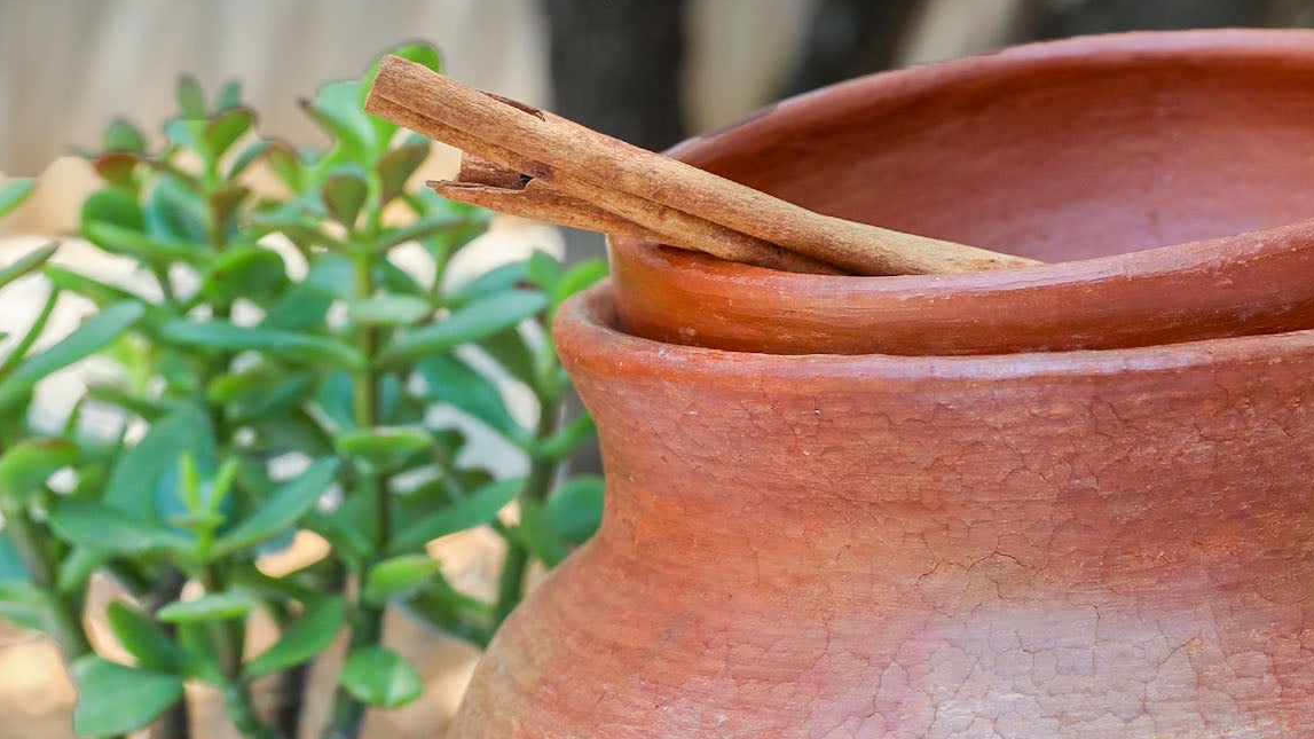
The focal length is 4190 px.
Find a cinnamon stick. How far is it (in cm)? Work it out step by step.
Position in the image: (646, 181)
Endpoints: (366, 94), (1029, 262)
Apparent size = √((1029 − 366)² + (262 − 94)²) = 684 px
Physical size ≈ 11.8 cm
Depth = focal length × physical size ÷ apparent size = 4190 × 11.8 ÷ 684 = 72.3 cm
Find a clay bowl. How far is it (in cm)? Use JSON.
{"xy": [1133, 199], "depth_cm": 85.2}
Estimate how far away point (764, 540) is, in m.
0.730
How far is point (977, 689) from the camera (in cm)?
70.7
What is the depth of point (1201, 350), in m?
0.702
